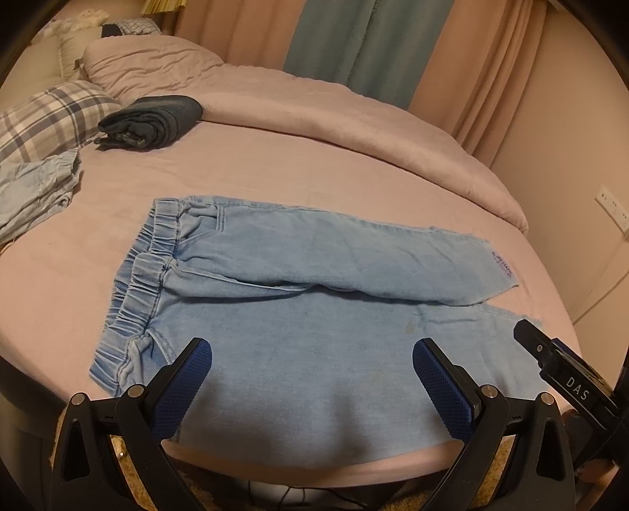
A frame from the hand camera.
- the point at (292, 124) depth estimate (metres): 0.569
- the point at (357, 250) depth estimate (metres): 0.299
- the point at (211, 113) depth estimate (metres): 0.532
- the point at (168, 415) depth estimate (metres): 0.061
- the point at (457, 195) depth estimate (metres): 0.673
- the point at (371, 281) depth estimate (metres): 0.262
